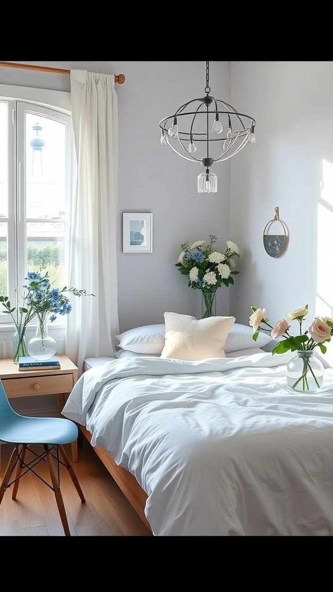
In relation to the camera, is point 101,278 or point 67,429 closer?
point 67,429

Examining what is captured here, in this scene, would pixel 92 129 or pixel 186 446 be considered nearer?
pixel 186 446

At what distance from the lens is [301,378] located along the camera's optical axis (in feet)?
8.20

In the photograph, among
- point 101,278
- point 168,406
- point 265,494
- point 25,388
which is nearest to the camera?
point 265,494

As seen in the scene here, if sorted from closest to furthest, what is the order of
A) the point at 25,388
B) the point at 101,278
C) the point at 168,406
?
the point at 168,406 < the point at 25,388 < the point at 101,278

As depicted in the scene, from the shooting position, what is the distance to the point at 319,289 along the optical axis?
328cm

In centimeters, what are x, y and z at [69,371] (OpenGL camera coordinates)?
(-59, -46, -331)

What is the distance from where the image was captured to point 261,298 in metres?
3.97

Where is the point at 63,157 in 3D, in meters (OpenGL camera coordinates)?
(-0.72, 0.98, -3.81)

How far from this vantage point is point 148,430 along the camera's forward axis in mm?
2104

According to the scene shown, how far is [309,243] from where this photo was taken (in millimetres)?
3354

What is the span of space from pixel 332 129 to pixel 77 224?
174cm

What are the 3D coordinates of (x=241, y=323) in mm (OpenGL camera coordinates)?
(590, -216, -4262)

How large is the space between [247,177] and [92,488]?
246 cm

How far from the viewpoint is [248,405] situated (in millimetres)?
2309

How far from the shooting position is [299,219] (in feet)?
11.3

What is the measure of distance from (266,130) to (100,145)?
1.17 metres

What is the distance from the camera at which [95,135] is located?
3.69 m

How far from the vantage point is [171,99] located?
13.3ft

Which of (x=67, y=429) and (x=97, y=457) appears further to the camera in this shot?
(x=97, y=457)

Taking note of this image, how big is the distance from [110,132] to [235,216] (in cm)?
118

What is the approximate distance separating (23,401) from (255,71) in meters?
2.85

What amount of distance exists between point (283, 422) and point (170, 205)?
2.40m
